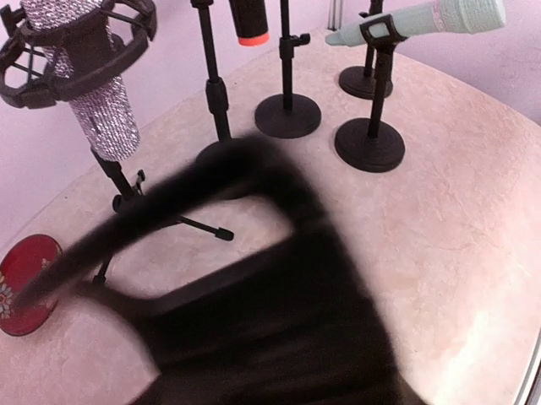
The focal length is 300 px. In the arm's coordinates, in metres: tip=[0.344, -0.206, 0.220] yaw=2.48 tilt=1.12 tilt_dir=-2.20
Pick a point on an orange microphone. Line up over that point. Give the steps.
Orange microphone: pixel (248, 12)
Going straight down, the gripper lands at: (288, 383)
Error right in the image ≈ -0.017 m
Error up in the image ≈ 0.269 m
Image right, in the arm's axes = (cos(yaw), sin(yaw)) = (cos(2.48), sin(2.48)) = (-0.789, 0.614)
Image up, in the arm's axes = (-sin(yaw), cos(yaw)) = (-0.614, -0.789)
Move = error right * image right + error up * image up = -0.017 * (-0.789, 0.614) + 0.269 * (-0.614, -0.789) = (-0.152, -0.223) m
Goal = tip + move = (0.344, -0.206) + (-0.152, -0.223) = (0.192, -0.429) m
Length of the move = sqrt((-0.152)^2 + (-0.223)^2) = 0.270 m
Lined up already (within 0.02 m)? 0.270 >= 0.02, so no
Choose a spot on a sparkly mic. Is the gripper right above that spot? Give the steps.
Sparkly mic: pixel (104, 114)
Going straight down, the gripper lands at: (288, 383)
Error right in the image ≈ -0.102 m
Error up in the image ≈ 0.125 m
Image right, in the arm's axes = (cos(yaw), sin(yaw)) = (cos(2.48), sin(2.48)) = (-0.789, 0.614)
Image up, in the arm's axes = (-sin(yaw), cos(yaw)) = (-0.614, -0.789)
Move = error right * image right + error up * image up = -0.102 * (-0.789, 0.614) + 0.125 * (-0.614, -0.789) = (0.004, -0.161) m
Goal = tip + move = (0.344, -0.206) + (0.004, -0.161) = (0.348, -0.367) m
Length of the move = sqrt(0.004^2 + (-0.161)^2) = 0.161 m
Lined up (within 0.02 m)? 0.161 >= 0.02, so no
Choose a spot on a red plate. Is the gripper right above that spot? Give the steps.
Red plate: pixel (36, 251)
Going straight down, the gripper lands at: (288, 383)
Error right in the image ≈ -0.366 m
Error up in the image ≈ 0.143 m
Image right, in the arm's axes = (cos(yaw), sin(yaw)) = (cos(2.48), sin(2.48)) = (-0.789, 0.614)
Image up, in the arm's axes = (-sin(yaw), cos(yaw)) = (-0.614, -0.789)
Move = error right * image right + error up * image up = -0.366 * (-0.789, 0.614) + 0.143 * (-0.614, -0.789) = (0.201, -0.338) m
Goal = tip + move = (0.344, -0.206) + (0.201, -0.338) = (0.545, -0.544) m
Length of the move = sqrt(0.201^2 + (-0.338)^2) = 0.393 m
Lined up (within 0.02 m)? 0.393 >= 0.02, so no
